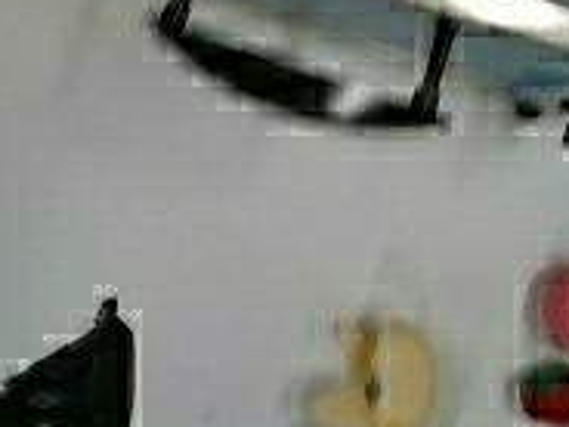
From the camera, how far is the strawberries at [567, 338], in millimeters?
The camera is 597 millimeters from the strawberries at [567, 338].
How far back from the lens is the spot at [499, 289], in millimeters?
It's roughly 598 millimeters from the lens.
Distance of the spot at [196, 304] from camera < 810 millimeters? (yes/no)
yes
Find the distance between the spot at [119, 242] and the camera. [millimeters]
The camera is 557 millimeters from the spot at [119, 242].
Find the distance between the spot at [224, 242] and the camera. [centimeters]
Roughly 56.9 centimeters.
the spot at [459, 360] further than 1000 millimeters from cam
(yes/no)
no
